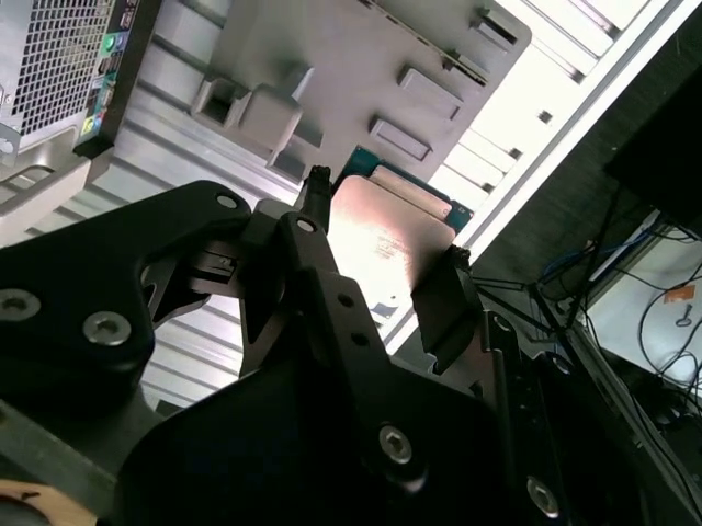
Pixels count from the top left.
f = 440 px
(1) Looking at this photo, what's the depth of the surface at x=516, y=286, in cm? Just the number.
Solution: 140.2
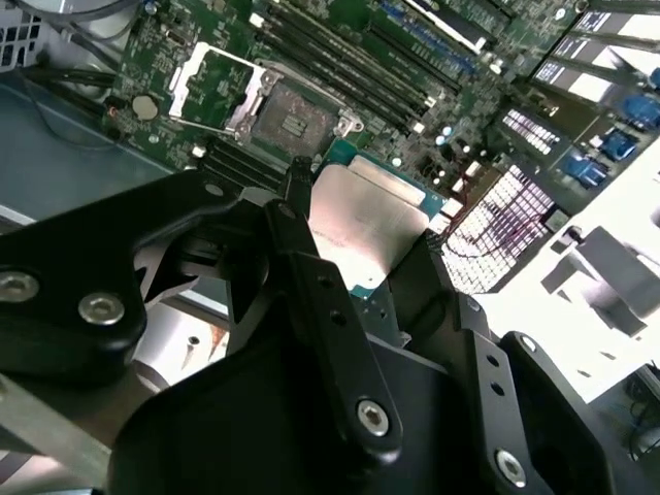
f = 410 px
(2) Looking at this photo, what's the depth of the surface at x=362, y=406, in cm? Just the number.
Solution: 6.3
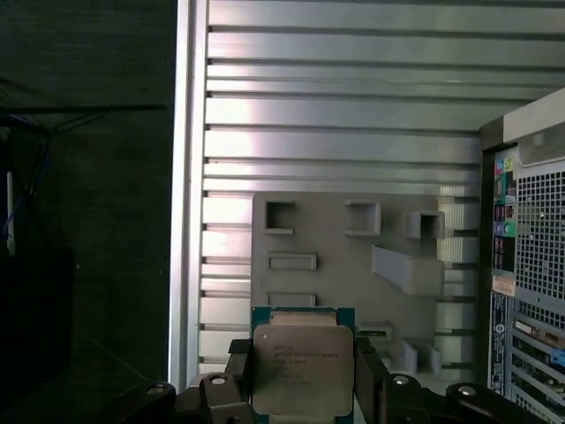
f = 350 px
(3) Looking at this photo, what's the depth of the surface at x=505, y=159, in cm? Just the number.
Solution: 38.1
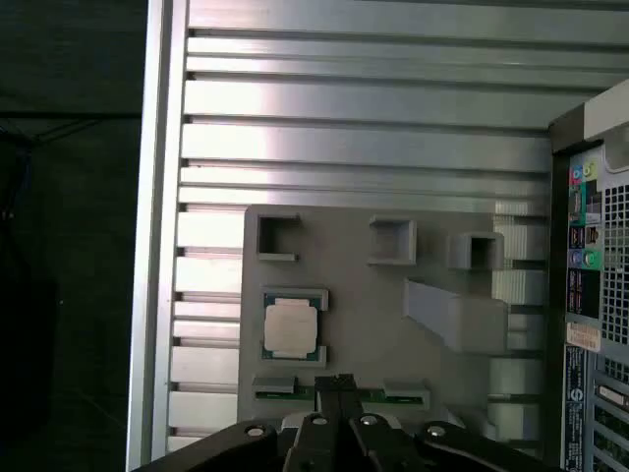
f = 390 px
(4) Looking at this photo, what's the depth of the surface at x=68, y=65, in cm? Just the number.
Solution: 121.4
